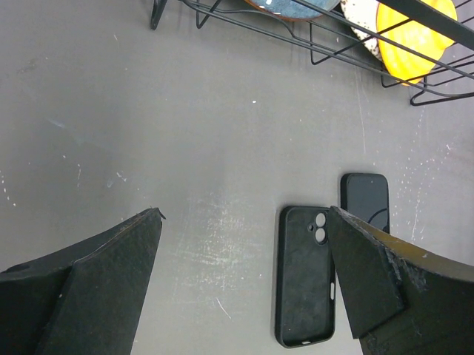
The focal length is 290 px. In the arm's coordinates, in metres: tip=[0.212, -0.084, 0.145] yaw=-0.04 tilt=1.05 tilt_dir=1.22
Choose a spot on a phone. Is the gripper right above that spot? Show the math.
Phone: at (364, 191)
Spot straight below the gripper: (176, 211)
Gap right in the picture ≈ 0.238 m
Gap up in the picture ≈ 0.023 m
Picture right, in the arm's axes = (cos(yaw), sin(yaw)) = (cos(-0.04), sin(-0.04)) = (0.999, -0.040)
Picture up, in the arm's axes = (-sin(yaw), cos(yaw)) = (0.040, 0.999)
Move = gap right * picture right + gap up * picture up = 0.238 * (0.999, -0.040) + 0.023 * (0.040, 0.999) = (0.239, 0.013) m
Target = tip + move = (0.212, -0.084) + (0.239, 0.013) = (0.451, -0.071) m
Length of the move = sqrt(0.239^2 + 0.013^2) = 0.239 m
Lined up (within 0.02 m)? 0.239 >= 0.02, so no
